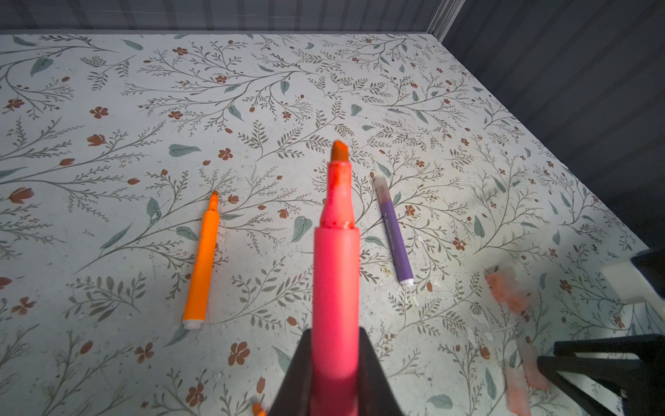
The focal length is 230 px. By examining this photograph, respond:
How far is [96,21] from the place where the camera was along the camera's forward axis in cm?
34.3

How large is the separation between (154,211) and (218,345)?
135 mm

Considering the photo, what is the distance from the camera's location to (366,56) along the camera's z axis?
47.9 centimetres

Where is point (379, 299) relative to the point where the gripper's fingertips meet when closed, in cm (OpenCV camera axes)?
(5.0, 3.9, 15.0)

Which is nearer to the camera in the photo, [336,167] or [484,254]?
[336,167]

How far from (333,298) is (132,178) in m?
0.273

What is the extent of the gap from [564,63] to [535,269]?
437 millimetres

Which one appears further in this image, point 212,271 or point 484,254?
point 484,254

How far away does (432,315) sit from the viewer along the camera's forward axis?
9.92 inches

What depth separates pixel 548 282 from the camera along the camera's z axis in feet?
1.033

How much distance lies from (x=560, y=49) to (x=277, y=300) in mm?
696

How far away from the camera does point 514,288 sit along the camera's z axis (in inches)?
10.90

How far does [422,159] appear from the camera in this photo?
0.368 m

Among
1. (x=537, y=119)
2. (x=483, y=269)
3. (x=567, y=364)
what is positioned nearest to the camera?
(x=567, y=364)

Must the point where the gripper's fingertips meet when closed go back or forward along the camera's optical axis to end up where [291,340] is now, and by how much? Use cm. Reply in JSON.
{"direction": "forward", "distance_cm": 11.3}

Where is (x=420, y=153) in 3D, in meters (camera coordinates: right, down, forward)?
(0.141, -0.082, 0.376)

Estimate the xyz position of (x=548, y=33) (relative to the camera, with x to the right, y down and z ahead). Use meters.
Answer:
(0.450, -0.342, 0.488)

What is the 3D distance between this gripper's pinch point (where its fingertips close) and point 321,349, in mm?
29

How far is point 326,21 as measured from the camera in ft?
1.671

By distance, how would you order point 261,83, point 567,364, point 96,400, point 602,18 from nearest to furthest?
1. point 96,400
2. point 567,364
3. point 261,83
4. point 602,18

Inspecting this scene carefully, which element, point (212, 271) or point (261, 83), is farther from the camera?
point (261, 83)

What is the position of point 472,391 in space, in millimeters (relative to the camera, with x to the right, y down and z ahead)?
(135, 165, 225)

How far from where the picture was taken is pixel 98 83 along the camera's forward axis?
28.2 centimetres

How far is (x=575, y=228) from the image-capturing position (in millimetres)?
385

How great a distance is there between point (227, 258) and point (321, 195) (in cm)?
12.4

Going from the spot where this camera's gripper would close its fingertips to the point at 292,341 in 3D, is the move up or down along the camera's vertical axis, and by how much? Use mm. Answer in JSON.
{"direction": "down", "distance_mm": 59}

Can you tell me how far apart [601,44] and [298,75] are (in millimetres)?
562
